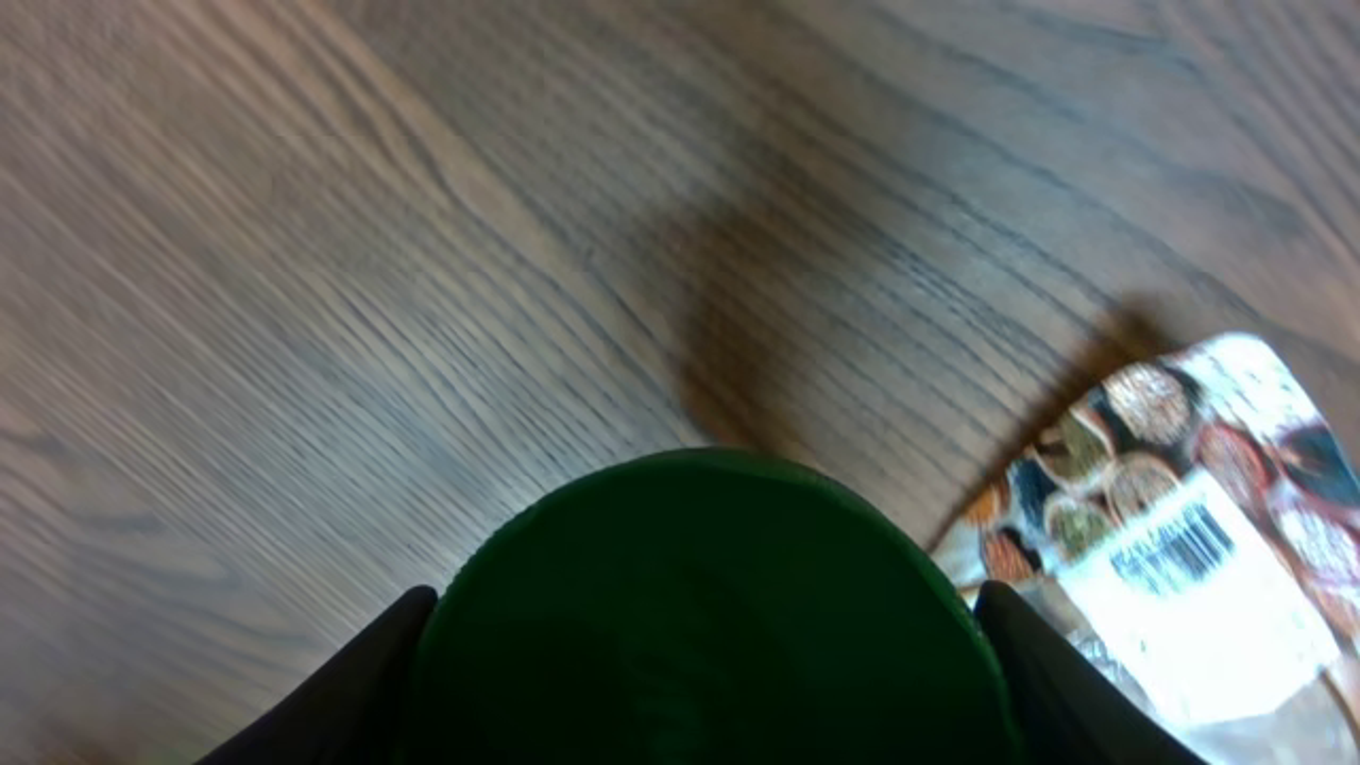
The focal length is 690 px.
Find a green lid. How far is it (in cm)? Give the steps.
Pixel: (702, 617)
Endpoints: (438, 606), (963, 606)
Size in pixels = 963 - 438 = 525 px
True size ≈ 5.6 cm
Distance from the camera = focal length * true size / size in pixels = 690 * 5.6 / 525 = 7.4 cm
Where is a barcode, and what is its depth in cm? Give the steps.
Pixel: (1163, 562)
Endpoints: (1130, 584), (1221, 528)
Size in pixels = sqrt((1221 - 1130)^2 + (584 - 528)^2) = 107 px
True size ≈ 2.1 cm
Distance from the camera = focal length * true size / size in pixels = 690 * 2.1 / 107 = 13.5 cm
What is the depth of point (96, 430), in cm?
21.0
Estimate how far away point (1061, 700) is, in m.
0.06
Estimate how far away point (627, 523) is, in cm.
7.4
